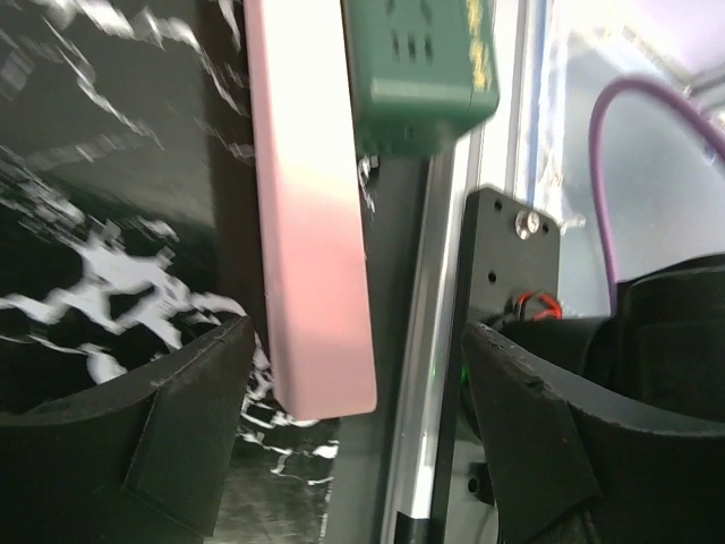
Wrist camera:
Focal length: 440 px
> With y measured upward from the image's bottom edge, which of the pink bar at 318,311 or the green outlet block at 424,82 comes first when sorting by y ascending?
The pink bar.
> If a loop walks image rows from top to bottom, which of the green outlet block at 424,82 or the pink bar at 318,311 does it hit first?
The green outlet block.
